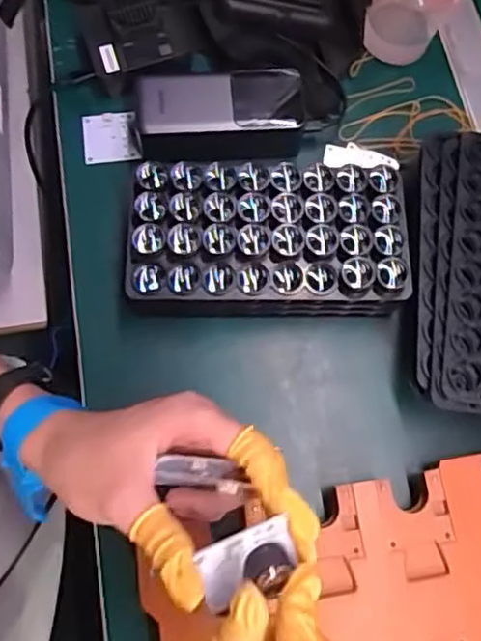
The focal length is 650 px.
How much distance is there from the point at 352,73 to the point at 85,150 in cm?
23.6

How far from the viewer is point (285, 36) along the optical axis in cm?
51.9

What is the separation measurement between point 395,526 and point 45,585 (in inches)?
12.00

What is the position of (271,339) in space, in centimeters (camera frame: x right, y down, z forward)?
(2.4, 1.3, 49.3)

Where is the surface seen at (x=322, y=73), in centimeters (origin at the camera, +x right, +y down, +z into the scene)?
(7.0, -21.2, 53.0)

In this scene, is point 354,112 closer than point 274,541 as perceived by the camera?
No

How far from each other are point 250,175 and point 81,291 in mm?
159

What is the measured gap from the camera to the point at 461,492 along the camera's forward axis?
0.44 m

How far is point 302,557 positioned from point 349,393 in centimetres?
18.0

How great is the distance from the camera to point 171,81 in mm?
482

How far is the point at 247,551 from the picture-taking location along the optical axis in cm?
31.8

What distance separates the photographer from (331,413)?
480mm

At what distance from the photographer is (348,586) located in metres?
0.42

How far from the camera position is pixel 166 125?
0.47 meters

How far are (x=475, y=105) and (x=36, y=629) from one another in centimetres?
57.2

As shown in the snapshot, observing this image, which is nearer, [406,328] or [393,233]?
[393,233]

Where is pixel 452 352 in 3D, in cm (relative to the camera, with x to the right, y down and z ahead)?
(14.1, 2.0, 43.1)

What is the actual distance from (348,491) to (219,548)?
0.15 meters

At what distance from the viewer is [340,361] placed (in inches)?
19.15

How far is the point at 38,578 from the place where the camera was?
0.56m

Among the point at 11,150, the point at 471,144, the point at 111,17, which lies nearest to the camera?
the point at 471,144

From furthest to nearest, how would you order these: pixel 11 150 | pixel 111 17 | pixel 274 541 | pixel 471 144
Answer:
pixel 11 150
pixel 111 17
pixel 471 144
pixel 274 541
